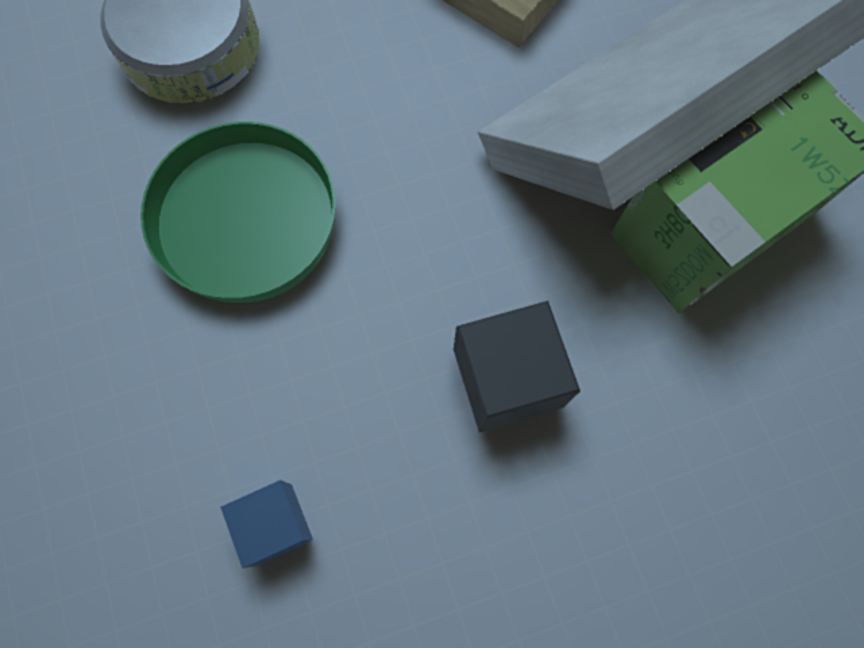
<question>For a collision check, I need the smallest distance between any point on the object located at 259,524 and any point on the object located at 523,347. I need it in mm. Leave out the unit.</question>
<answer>98</answer>
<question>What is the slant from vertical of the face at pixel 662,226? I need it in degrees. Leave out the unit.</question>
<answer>0</answer>
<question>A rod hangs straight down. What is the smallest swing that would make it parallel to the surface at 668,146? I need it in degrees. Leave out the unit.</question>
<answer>45</answer>
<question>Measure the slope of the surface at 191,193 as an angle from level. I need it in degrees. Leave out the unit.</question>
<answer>0</answer>
